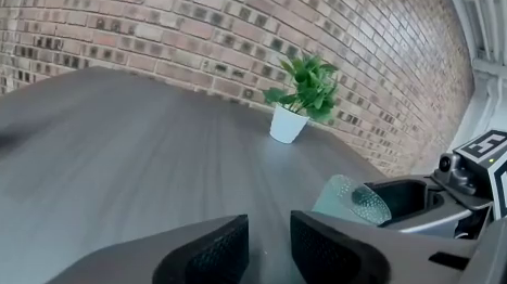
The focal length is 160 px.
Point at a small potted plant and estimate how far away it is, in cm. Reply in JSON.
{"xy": [313, 78], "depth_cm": 39.2}
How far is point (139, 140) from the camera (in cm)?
23.5
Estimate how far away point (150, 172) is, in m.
0.191
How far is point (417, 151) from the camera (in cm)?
148.0
